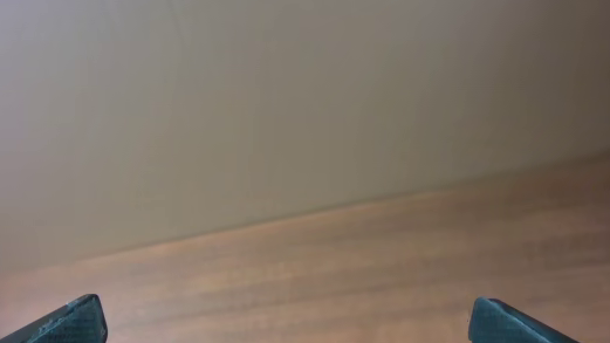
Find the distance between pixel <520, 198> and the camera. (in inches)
20.5 in or so.
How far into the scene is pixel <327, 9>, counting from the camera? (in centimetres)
Looks like 52.3 cm.
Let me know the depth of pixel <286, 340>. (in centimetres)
Its depth is about 38.4 cm.
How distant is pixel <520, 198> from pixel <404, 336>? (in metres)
The distance is about 0.288 m.
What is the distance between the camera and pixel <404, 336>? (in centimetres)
I'd estimate 34.9 cm.
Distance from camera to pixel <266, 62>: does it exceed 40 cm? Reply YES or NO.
YES
